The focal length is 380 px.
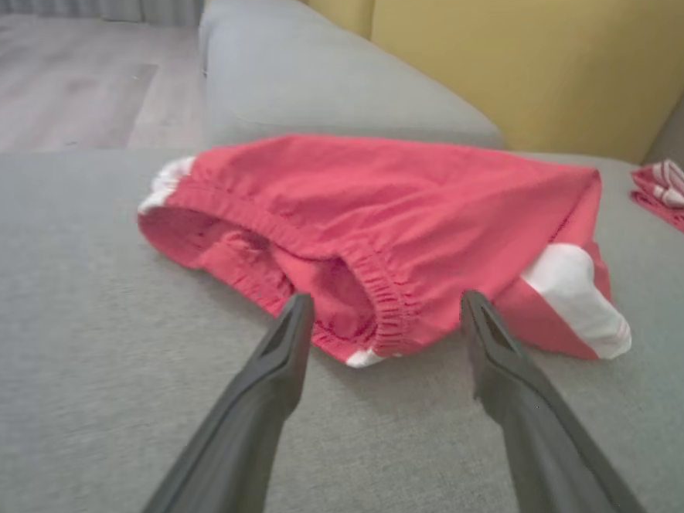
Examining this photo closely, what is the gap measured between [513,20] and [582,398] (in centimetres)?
86.6

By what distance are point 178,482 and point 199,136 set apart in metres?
1.50

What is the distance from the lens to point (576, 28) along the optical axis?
639mm

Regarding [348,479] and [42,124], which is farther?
[42,124]

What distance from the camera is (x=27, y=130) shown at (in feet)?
4.27

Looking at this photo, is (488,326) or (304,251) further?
(304,251)

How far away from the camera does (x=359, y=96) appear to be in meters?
0.72

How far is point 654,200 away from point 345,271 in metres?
0.42

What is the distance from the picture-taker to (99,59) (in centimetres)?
210.4

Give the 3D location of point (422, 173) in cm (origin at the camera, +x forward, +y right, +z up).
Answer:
(26.7, 5.7, 5.9)

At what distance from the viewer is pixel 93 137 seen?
51.67 inches

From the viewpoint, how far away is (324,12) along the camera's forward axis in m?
2.09

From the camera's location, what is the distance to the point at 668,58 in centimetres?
63.8

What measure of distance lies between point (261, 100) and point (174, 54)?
6.982 ft

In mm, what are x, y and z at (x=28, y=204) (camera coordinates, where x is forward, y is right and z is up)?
(297, -229, 38)

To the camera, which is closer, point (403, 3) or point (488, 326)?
point (488, 326)

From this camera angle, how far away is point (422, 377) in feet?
0.66
